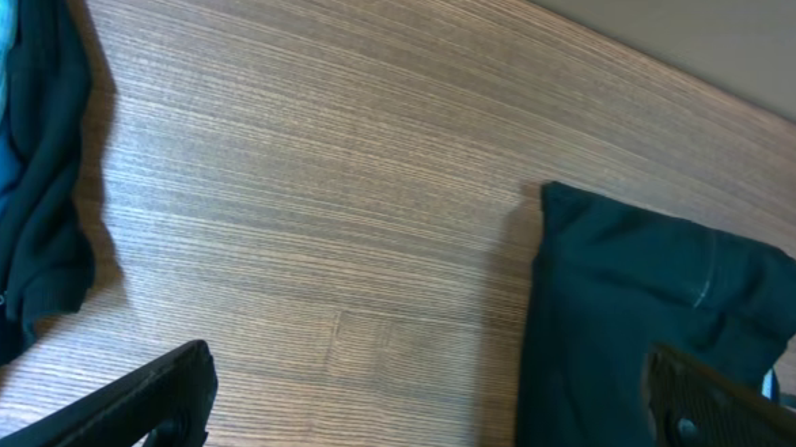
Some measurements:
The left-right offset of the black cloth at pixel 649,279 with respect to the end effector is 18.1 cm to the right.
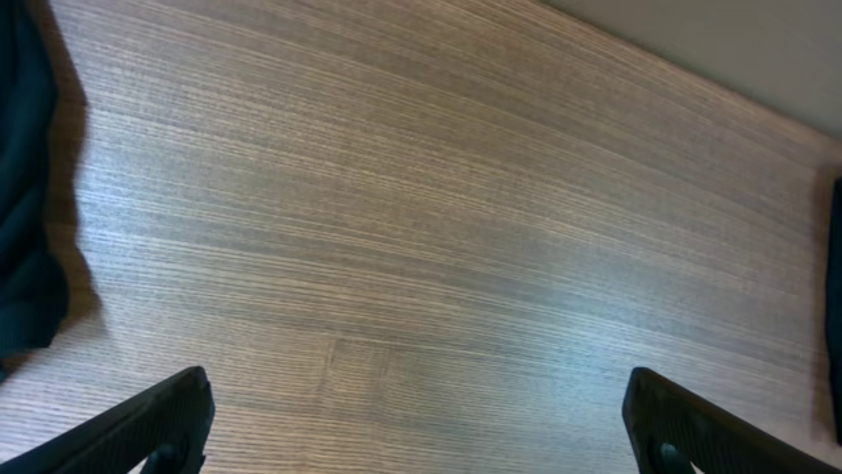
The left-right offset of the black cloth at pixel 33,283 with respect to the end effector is 19.2 cm to the left.
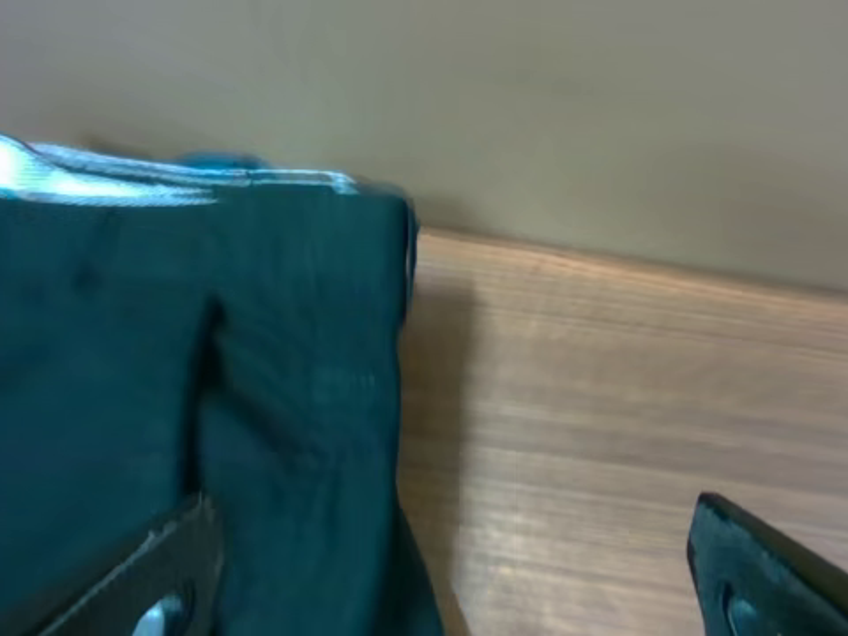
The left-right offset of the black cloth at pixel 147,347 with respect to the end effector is 10.6 cm to the left.
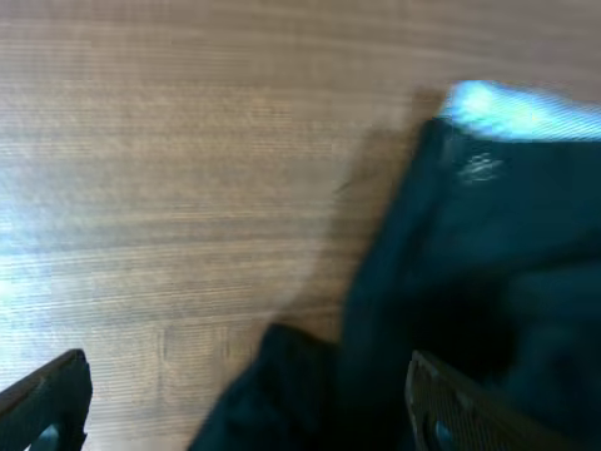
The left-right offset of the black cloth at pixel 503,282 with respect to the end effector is 17.4 cm to the right.
